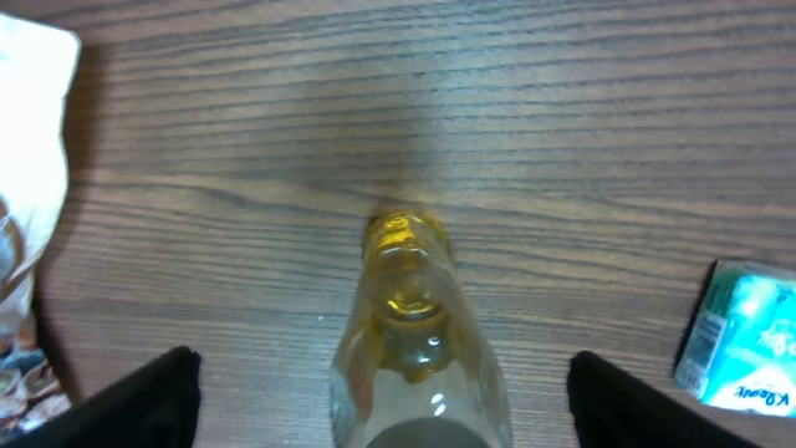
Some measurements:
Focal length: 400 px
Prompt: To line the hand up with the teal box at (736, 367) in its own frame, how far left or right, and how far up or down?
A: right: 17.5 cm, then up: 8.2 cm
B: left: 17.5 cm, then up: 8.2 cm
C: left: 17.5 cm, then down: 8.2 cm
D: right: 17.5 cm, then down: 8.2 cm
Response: D

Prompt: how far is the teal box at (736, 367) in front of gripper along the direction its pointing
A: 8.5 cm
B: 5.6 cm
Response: A

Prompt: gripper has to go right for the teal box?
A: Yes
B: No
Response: A

